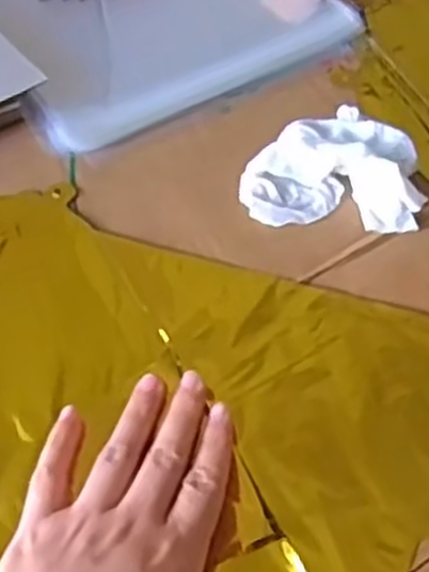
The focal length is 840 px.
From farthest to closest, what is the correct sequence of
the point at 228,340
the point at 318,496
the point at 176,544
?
the point at 228,340 → the point at 318,496 → the point at 176,544

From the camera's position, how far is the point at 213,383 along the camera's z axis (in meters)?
0.400

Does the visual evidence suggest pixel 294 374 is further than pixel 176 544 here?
Yes

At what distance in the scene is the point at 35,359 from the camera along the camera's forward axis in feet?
1.341

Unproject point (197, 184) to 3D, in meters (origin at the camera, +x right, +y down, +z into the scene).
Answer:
(-0.009, -0.056, 0.468)

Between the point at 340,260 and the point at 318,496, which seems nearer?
the point at 318,496

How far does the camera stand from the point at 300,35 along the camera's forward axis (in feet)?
1.768

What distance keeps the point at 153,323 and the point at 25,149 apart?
0.457 ft

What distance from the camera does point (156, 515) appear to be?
34.6 cm

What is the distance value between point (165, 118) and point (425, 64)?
0.612ft

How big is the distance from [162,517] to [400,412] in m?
0.121

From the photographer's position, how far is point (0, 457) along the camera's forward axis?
382 mm

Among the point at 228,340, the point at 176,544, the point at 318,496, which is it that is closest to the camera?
the point at 176,544

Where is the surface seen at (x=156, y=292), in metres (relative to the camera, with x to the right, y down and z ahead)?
(-0.029, 0.003, 0.429)

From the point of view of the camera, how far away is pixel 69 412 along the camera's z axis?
38.5cm

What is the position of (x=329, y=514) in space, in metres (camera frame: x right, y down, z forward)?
(0.050, 0.099, 0.365)

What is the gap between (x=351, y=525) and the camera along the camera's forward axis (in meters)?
0.363

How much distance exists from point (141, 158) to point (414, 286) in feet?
0.562

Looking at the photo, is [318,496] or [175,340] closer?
[318,496]

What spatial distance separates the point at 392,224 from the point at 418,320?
5.9cm

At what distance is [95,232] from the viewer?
453 mm

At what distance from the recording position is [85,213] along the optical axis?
0.460 meters

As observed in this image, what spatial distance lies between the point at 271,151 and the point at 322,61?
0.101 m
